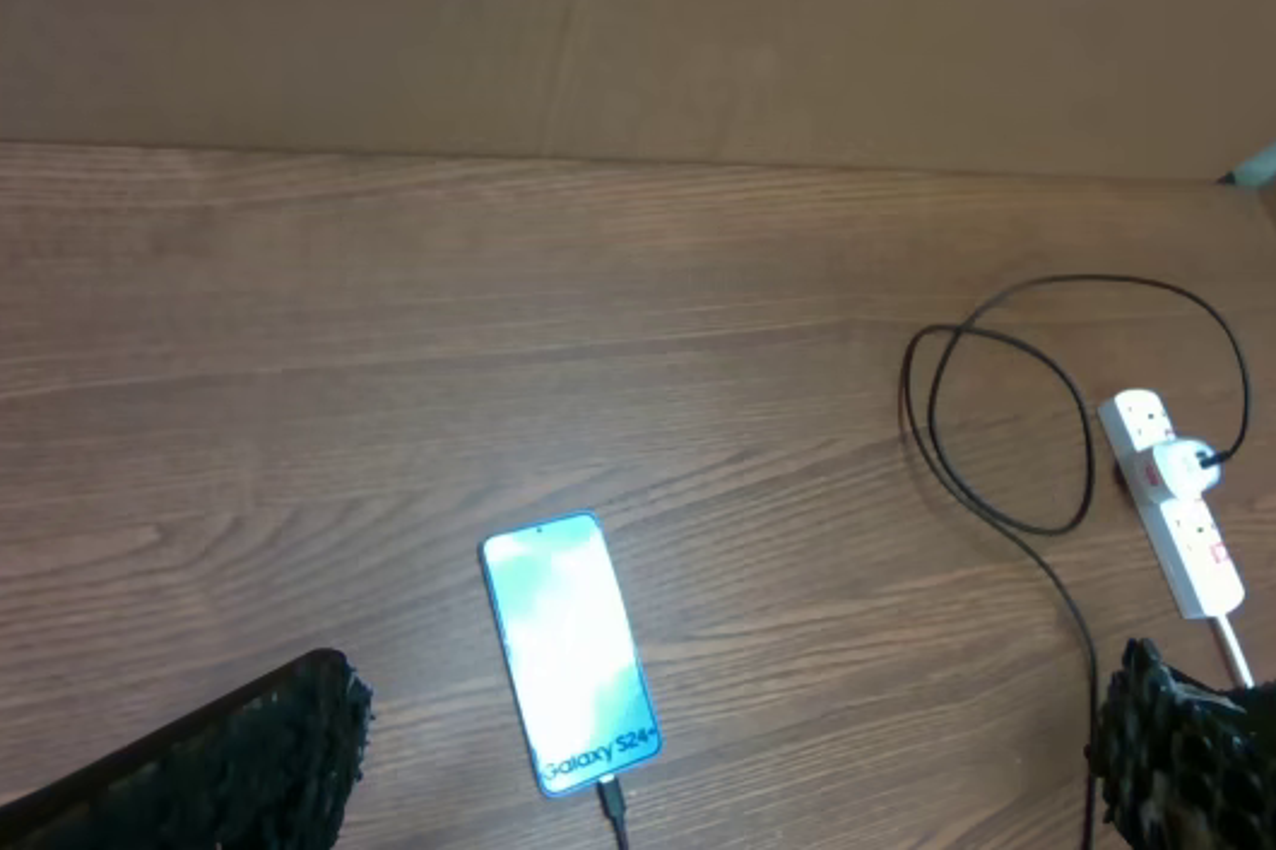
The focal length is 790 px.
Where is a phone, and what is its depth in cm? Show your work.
Location: (569, 648)
Edges: (533, 527), (604, 774)
Span in the image = sqrt((604 - 533)^2 + (774 - 527)^2) = 257 px
True span ≈ 15.5 cm
Distance = focal length * true span / span in the image = 790 * 15.5 / 257 = 47.6 cm
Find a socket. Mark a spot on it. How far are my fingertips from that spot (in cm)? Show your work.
Where the fingertips would meet: pixel (738, 695), depth ≈ 9.5 cm
Socket: pixel (1137, 425), depth ≈ 70.6 cm
Ahead = object depth - fingertip depth = 70.6 - 9.5 = 61.1 cm
Right of the fingertips ≈ 35.5 cm
Down from the fingertips ≈ -2.7 cm
Straight-line distance = sqrt(ahead^2 + right^2 + down^2) = sqrt(61.1^2 + 35.5^2 + (-2.7)^2) = 70.7 cm
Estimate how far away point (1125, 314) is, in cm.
80.2
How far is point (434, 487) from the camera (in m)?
0.493
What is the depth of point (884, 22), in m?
0.571
